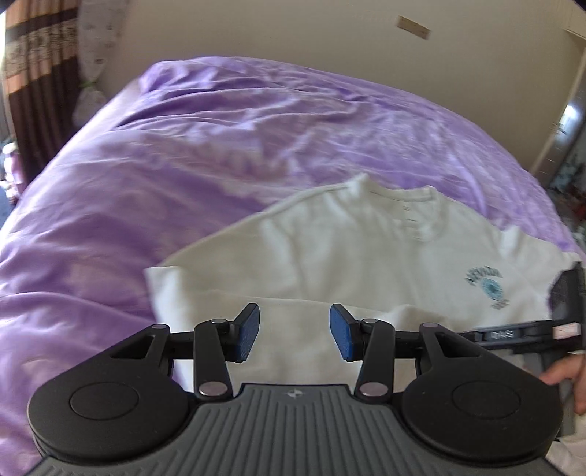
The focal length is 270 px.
Query: What distance separates the spot at 520,216 from the camera (meters)? Answer in a sentence.
Result: Measured from the camera, the spot at 520,216 is 0.522 meters away.
Query: Estimate how far from the lens the purple bedsheet at pixel 183,165 is. Use meters. Answer in a sentence.
Result: The range from the camera to the purple bedsheet at pixel 183,165 is 0.331 meters.
Query: Determine whether the sweatshirt at pixel 366,249 is located at a distance greater than 0.8 meters from the camera.
Result: no
Query: If you measured straight from the purple bedsheet at pixel 183,165 to the spot at 290,338 with a ruler, what would you get (meters)? Answer in a sentence.
Result: The straight-line distance between the purple bedsheet at pixel 183,165 and the spot at 290,338 is 0.254 meters.
Query: How far off is the spot at 492,183 from whoever took this picture (meters)? Answer in a sentence.
Result: The spot at 492,183 sits 0.596 meters from the camera.
Query: what is distance between the sweatshirt at pixel 366,249 and the spot at 420,71
Use meters. Answer in a sentence.
Result: The spot at 420,71 lies at a distance from the sweatshirt at pixel 366,249 of about 1.876 meters.
Query: Distance of the spot at 290,338 from the lens (meters)? Answer in a sentence.
Result: From the look of it, the spot at 290,338 is 0.247 meters from the camera.
